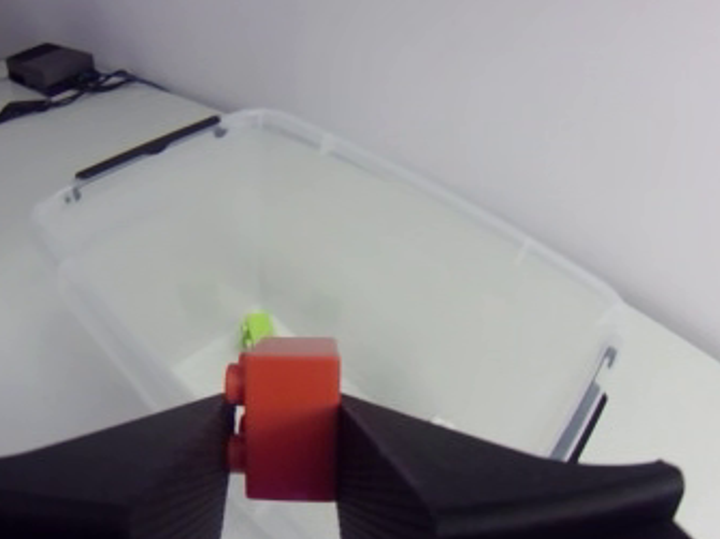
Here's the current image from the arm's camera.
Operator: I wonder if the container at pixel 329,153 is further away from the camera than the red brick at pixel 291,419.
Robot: yes
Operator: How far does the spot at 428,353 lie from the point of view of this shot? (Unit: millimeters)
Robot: Its depth is about 317 millimeters.
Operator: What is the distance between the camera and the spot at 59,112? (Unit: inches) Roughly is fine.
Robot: I'd estimate 28 inches.
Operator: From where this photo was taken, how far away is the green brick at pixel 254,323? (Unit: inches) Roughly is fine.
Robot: The green brick at pixel 254,323 sits about 15 inches away.
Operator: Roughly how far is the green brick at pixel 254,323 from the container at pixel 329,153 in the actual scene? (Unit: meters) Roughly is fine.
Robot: Approximately 0.15 meters.
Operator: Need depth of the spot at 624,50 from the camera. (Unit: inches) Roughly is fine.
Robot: Maybe 15 inches.
